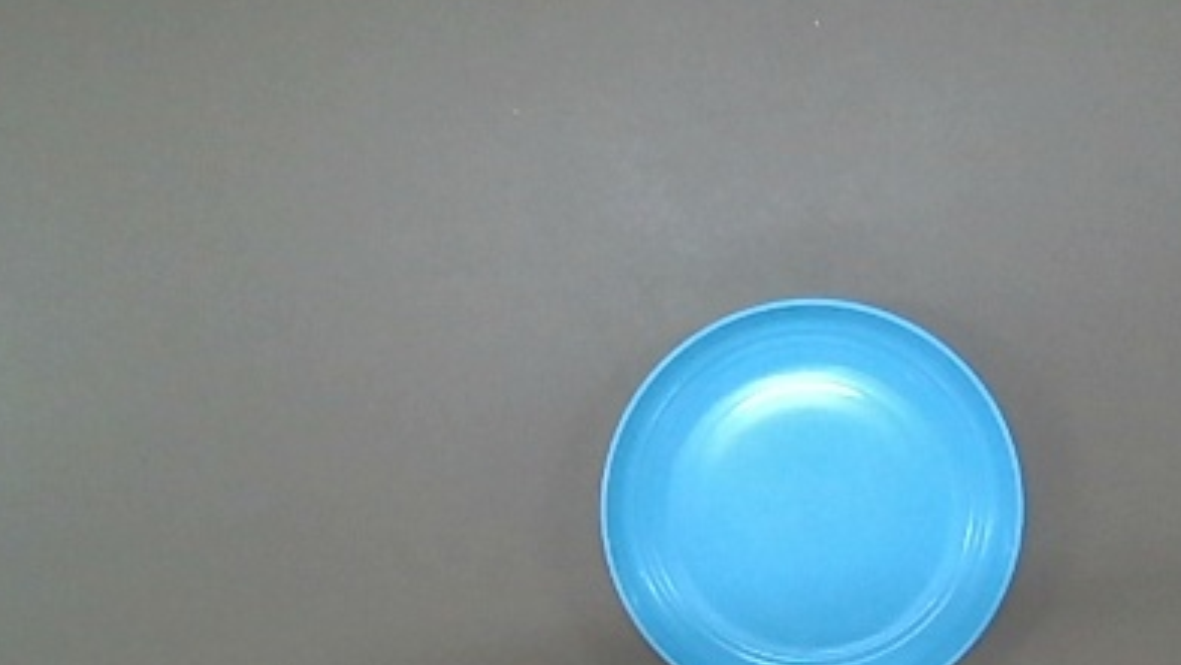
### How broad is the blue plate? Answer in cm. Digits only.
19.7

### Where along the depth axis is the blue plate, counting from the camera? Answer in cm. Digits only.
56.5

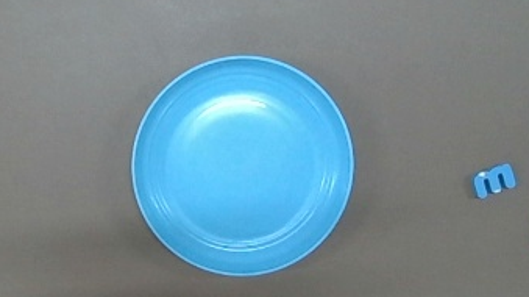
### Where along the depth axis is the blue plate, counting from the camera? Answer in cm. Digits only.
55.7

